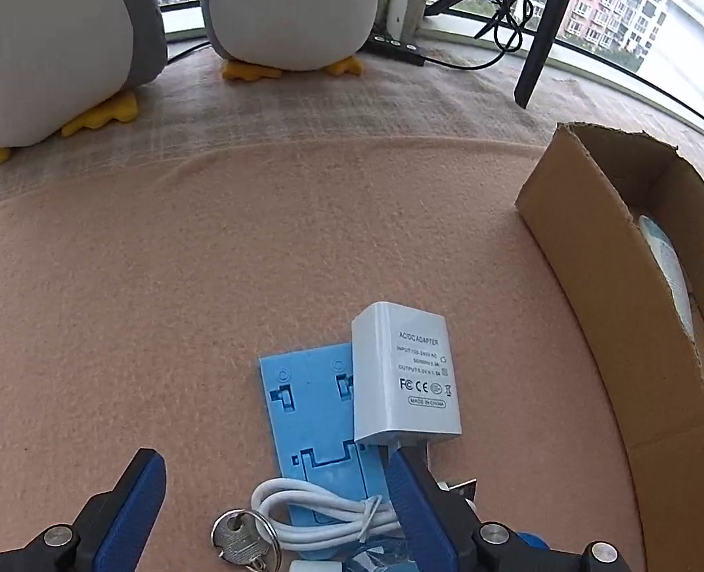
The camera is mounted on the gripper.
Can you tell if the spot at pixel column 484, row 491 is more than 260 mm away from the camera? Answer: No
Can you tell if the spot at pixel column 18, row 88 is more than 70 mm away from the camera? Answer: Yes
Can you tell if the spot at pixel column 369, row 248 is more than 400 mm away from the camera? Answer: No
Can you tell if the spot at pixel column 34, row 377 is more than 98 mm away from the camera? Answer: Yes
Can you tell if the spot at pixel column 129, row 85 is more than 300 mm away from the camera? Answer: No
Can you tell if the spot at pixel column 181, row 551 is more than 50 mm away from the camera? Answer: Yes
